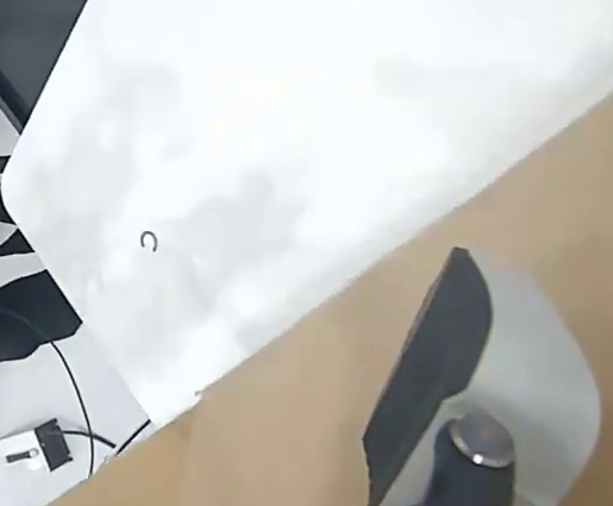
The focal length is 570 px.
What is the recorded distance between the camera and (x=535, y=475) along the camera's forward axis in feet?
0.285

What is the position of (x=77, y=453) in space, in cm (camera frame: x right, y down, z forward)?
(-63.5, 58.4, 150.9)

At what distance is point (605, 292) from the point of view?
17.2cm

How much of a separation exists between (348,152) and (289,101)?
5.3 cm

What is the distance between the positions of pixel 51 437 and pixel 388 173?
4.771ft

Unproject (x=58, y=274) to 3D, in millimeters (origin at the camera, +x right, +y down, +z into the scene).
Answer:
(-241, 32, 522)

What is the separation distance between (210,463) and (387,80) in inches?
9.52

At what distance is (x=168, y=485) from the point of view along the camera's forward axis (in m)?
0.256

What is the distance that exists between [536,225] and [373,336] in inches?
2.19

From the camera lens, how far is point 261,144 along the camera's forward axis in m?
0.409

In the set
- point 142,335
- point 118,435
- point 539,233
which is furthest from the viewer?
point 118,435

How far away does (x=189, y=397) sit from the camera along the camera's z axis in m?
0.477

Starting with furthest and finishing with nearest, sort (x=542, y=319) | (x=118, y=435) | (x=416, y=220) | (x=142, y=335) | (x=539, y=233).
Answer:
(x=118, y=435) > (x=142, y=335) > (x=416, y=220) > (x=539, y=233) > (x=542, y=319)

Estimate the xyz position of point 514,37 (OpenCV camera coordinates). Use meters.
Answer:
(0.106, -0.109, 0.330)

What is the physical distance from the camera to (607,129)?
0.169 m

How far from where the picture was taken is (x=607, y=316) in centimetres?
17.2

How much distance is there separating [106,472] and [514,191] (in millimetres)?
214

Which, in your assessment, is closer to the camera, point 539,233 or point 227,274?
point 539,233

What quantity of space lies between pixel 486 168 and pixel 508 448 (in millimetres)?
286

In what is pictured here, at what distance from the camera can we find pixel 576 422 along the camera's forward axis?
8.7 cm

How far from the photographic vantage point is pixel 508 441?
0.081 meters

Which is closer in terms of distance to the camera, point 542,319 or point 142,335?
point 542,319

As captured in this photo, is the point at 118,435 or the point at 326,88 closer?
the point at 326,88
